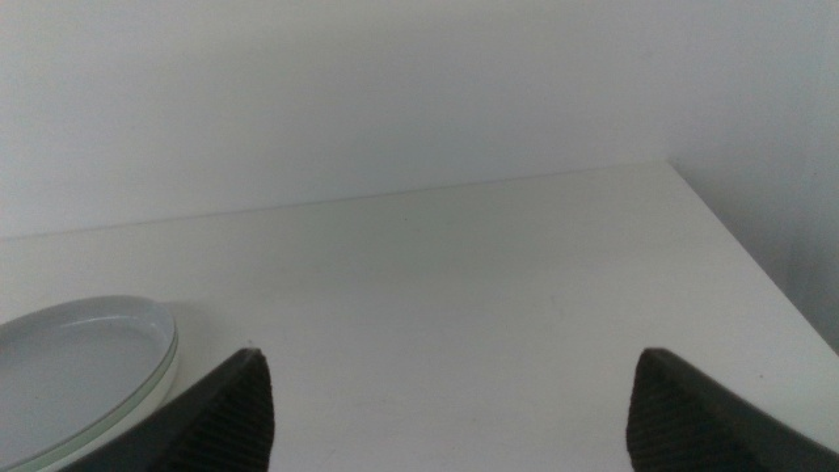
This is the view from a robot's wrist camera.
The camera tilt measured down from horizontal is 27 degrees.
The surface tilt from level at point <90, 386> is 1 degree.
